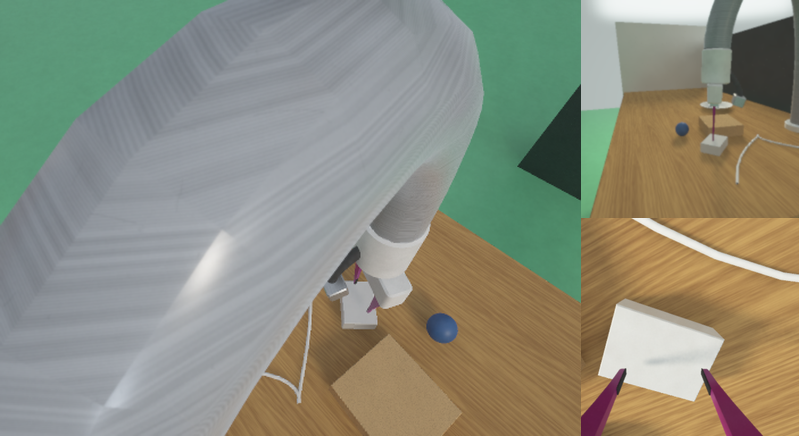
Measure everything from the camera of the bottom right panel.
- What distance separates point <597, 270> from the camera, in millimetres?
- 100 mm or so.
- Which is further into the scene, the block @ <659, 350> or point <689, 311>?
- Point <689, 311> lies farther out.
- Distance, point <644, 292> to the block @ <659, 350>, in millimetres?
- My estimate is 43 mm.
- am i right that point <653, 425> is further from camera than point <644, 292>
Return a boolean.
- true
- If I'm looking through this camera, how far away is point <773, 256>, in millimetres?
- The depth is 119 mm.
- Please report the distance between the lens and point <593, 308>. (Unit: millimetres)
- Somewhere near 107 mm.
